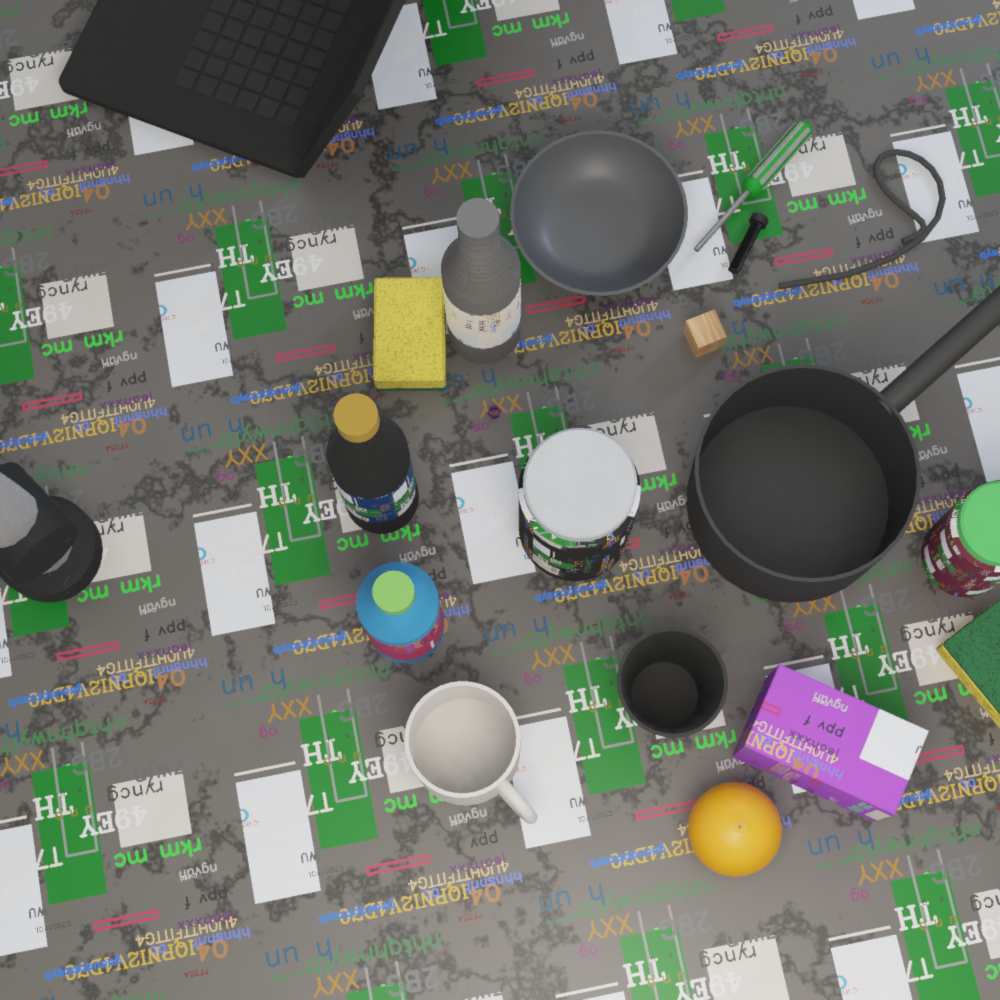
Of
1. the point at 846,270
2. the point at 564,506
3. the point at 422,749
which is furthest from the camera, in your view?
the point at 846,270

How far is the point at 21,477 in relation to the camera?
1282 mm

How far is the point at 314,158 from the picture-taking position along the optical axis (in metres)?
1.411

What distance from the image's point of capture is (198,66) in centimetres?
148.3

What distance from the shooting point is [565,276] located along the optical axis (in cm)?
143.1

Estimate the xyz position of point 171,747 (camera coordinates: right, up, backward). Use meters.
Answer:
(-0.257, -0.193, -1.355)

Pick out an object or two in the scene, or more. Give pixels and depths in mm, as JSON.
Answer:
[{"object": "bottle", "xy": [481, 286], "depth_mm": 1277}, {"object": "sponge", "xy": [409, 334], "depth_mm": 1404}]

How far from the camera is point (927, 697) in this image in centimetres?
135.8

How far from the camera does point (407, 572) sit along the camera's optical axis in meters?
1.272

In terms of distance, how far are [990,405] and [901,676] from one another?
238mm

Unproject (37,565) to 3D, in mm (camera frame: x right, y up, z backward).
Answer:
(-343, -49, -1288)

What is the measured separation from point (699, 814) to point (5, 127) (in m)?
0.819

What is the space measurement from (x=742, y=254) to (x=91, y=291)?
543 millimetres

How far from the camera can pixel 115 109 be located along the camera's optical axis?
4.856 ft

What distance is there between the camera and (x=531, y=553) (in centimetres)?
135.4

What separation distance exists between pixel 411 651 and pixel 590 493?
0.628 feet

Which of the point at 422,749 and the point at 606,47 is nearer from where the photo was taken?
the point at 422,749

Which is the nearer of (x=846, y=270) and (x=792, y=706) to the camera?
(x=792, y=706)
